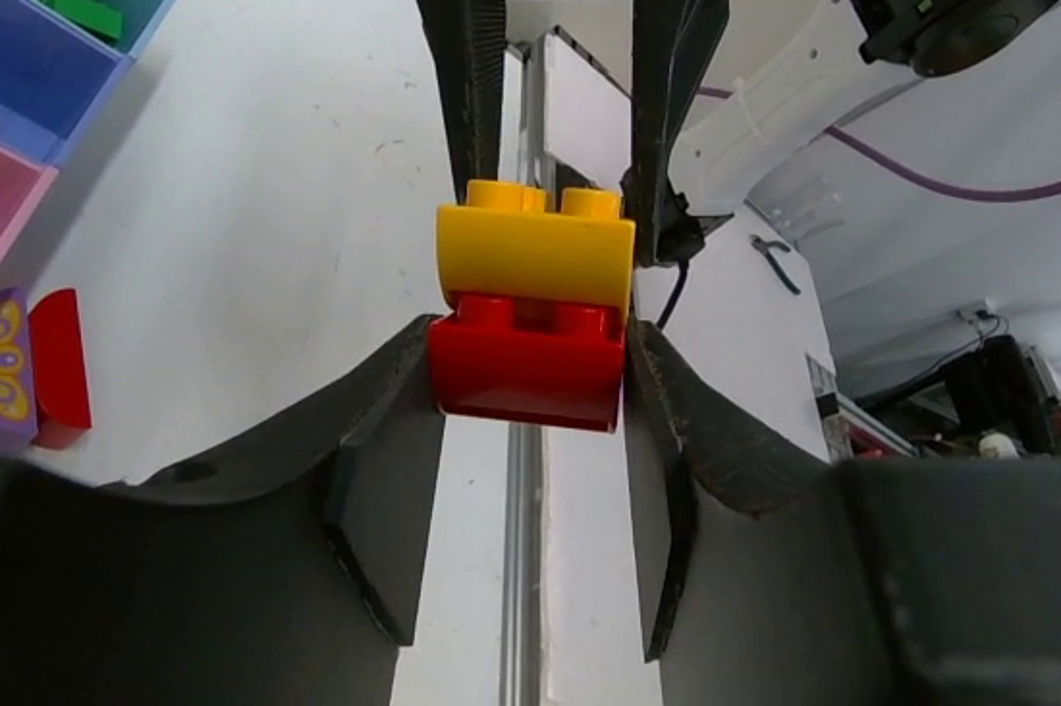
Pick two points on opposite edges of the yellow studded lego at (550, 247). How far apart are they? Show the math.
Physical size ≈ 3.1 cm
Opposite edges: (438, 241), (631, 252)
Size in pixels = sqrt((631 - 438)^2 + (252 - 241)^2) = 193 px
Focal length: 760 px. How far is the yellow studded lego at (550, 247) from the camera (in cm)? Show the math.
Depth = focal length * physical size / size in pixels = 760 * 3.1 / 193 = 12.2 cm
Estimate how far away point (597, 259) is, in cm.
12.1
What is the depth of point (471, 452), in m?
0.51
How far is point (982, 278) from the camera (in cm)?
242.6
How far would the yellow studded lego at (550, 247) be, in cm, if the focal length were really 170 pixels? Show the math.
Depth = focal length * physical size / size in pixels = 170 * 3.1 / 193 = 2.7 cm
